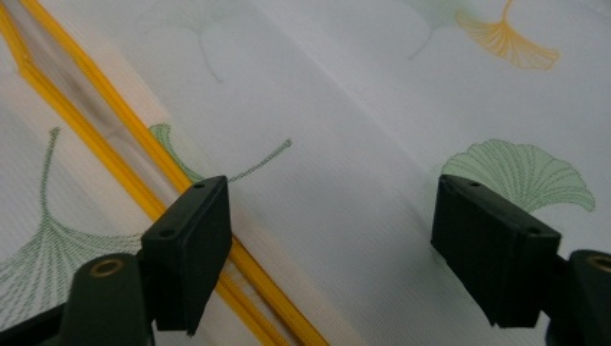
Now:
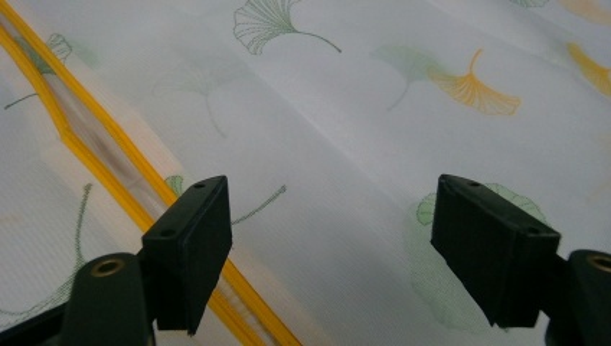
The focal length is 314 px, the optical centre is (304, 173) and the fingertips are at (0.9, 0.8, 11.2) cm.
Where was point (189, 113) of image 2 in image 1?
[179, 53]
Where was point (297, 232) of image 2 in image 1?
[303, 193]
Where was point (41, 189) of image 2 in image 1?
out of view
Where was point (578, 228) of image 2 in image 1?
out of view
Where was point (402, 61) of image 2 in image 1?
[427, 4]
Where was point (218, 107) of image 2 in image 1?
[213, 47]
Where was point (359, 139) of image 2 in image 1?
[376, 89]
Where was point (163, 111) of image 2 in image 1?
[148, 49]
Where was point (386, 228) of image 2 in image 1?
[404, 191]
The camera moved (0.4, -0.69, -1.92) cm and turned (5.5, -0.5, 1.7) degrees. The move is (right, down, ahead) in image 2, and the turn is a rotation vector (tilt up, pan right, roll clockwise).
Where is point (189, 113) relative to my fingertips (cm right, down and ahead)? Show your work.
Same point in image 1: (179, 53)
Lens distortion: small
With the camera's turn undone = (179, 53) rotated by (-5.5, 0.5, -1.7) degrees = (183, 90)
Parallax in y = 90 − 113 = -23 px
Pixels from centre = 90 − 173 = -83 px
Depth = (focal length × move down − pixels from centre × move ahead) / parallax = (314 × (-0.69) − (-83) × (-1.92)) / (-23) = (-216.66 − 159.36) / (-23) = -376.02 / (-23) = 16.3 cm
Right of the camera = (x − centre x) × depth / focal length = (189 − 304) × 16.3 / 314 = -6.0 cm
Down from the camera = (y − centre y) × depth / focal length = (113 − 173) × 16.3 / 314 = -3.1 cm
Offset = (right, down, depth) − fingertips = (-6.0, -3.1, 16.3) − (0.9, 0.8, 11.2) = (-6.9, -3.9, 5.1) cm
Is that point where the fingertips would close? no
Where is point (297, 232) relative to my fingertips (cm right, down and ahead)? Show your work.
Same point in image 1: (303, 193)
Lens distortion: small
With the camera's turn undone = (303, 193) rotated by (-5.5, 0.5, -1.7) degrees = (307, 224)
Parallax in x = 307 − 297 = 10 px
Pixels from centre = 307 − 304 = 3 px
Depth = (focal length × move right − pixels from centre × move ahead) / parallax = (314 × 0.4 − 3 × (-1.92)) / 10 = (125.6 − (-5.76)) / 10 = 131.36 / 10 = 13.1 cm
Right of the camera = (x − centre x) × depth / focal length = (297 − 304) × 13.1 / 314 = -0.3 cm
Down from the camera = (y − centre y) × depth / focal length = (232 − 173) × 13.1 / 314 = 2.5 cm
Offset = (right, down, depth) − fingertips = (-0.3, 2.5, 13.1) − (0.9, 0.8, 11.2) = (-1.2, 1.7, 1.9) cm
Is that point where the fingertips would close? no
